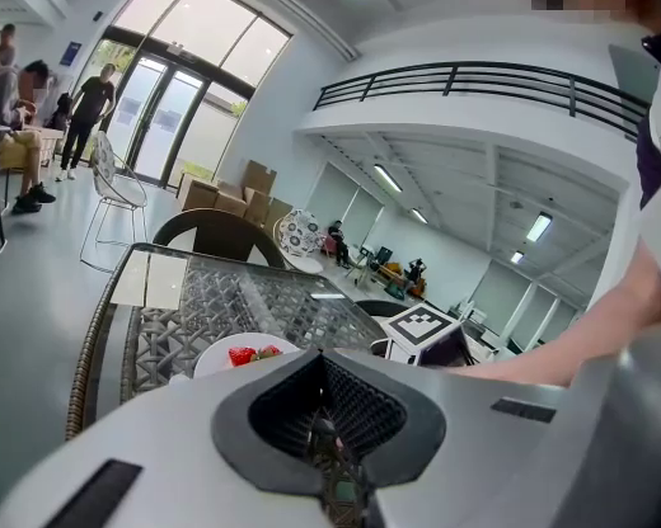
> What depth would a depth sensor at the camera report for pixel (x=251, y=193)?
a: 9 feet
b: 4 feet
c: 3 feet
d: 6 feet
a
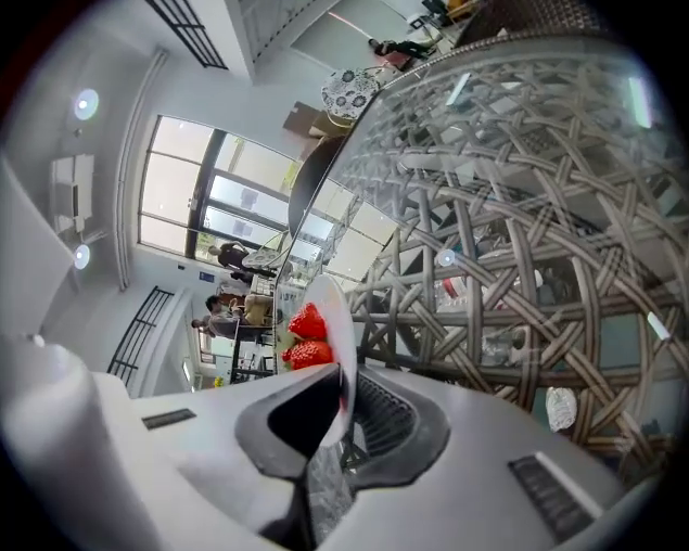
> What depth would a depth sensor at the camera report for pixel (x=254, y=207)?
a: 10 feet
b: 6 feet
a
